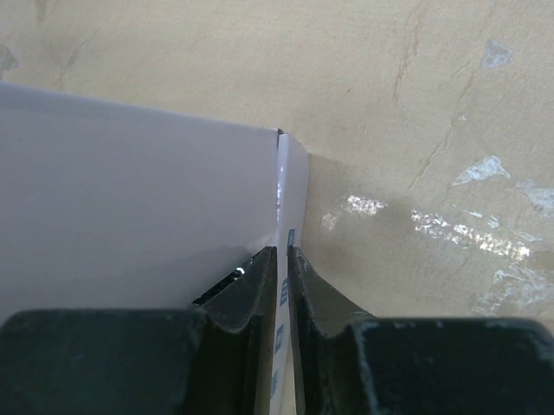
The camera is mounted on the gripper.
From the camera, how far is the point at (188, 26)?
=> approximately 26.7 cm
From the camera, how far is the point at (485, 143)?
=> approximately 20.5 cm
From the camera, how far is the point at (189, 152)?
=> approximately 10.7 cm
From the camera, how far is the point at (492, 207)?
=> approximately 20.3 cm
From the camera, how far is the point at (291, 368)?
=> approximately 23.6 cm
